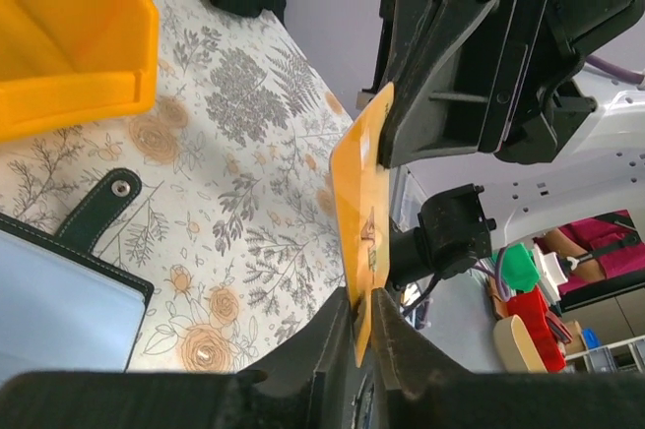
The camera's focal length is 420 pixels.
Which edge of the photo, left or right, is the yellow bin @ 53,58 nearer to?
left
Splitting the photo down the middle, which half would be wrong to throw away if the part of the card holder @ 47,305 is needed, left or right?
left
